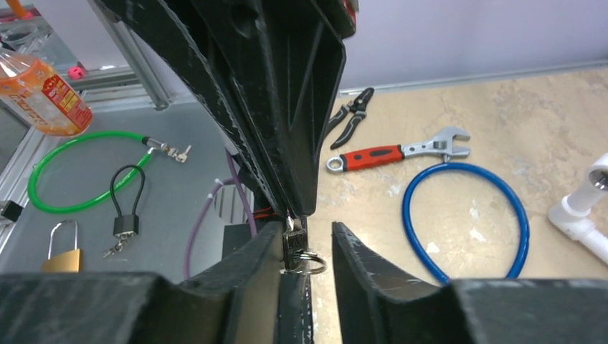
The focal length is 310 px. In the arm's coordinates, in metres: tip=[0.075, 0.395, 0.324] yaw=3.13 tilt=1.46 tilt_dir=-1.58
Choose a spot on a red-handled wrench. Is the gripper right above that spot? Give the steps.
Red-handled wrench: at (368, 158)
Going straight down, the gripper lands at: (305, 231)
Offset right in the picture ≈ 0.077 m
Offset up in the picture ≈ 0.278 m
Picture right, in the arm's axes = (cos(yaw), sin(yaw)) = (cos(3.13), sin(3.13)) = (-1.000, 0.012)
Picture up, in the arm's axes = (-sin(yaw), cos(yaw)) = (-0.012, -1.000)
Move = offset right · picture right + offset up · picture up = 0.077 · (-1.000, 0.012) + 0.278 · (-0.012, -1.000) = (-0.080, -0.277) m
Target = tip + move = (0.075, 0.395) + (-0.080, -0.277) = (-0.005, 0.118) m
Length of the move = √((-0.080)² + (-0.277)²) = 0.288 m
Lined up (within 0.02 m)? 0.288 ≥ 0.02, so no
